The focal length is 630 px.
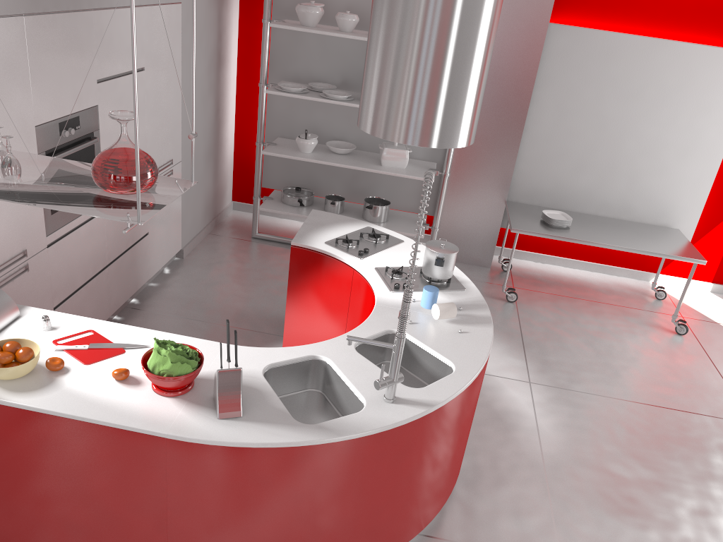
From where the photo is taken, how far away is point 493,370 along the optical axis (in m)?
4.40

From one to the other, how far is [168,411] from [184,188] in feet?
2.68

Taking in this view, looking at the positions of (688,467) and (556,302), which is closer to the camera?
(688,467)

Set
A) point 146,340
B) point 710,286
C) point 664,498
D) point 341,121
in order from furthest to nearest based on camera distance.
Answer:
point 710,286 > point 341,121 > point 664,498 > point 146,340

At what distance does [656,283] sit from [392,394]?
183 inches

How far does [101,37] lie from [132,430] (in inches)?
94.3

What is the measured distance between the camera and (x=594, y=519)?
3258 mm

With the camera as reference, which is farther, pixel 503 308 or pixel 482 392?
pixel 503 308

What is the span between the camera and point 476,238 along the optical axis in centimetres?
588

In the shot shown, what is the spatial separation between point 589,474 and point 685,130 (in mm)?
3249

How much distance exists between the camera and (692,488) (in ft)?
11.7

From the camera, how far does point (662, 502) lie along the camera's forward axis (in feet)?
11.3

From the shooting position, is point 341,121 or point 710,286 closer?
point 341,121

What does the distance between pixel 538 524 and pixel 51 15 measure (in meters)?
3.51

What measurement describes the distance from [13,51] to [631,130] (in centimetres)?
463

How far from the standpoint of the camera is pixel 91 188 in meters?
2.14

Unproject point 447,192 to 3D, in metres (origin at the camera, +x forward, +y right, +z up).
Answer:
(5.74, 0.79, 0.72)

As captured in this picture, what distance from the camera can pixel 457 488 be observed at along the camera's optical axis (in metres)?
3.33

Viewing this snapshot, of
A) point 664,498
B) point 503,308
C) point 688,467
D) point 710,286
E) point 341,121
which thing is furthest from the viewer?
point 710,286

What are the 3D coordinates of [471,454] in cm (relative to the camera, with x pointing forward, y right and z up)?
(359, 63, -105)

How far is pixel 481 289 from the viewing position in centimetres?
555

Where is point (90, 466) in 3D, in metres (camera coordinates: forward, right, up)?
(2.30, -0.99, -0.72)

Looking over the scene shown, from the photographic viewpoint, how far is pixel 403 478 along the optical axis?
259cm
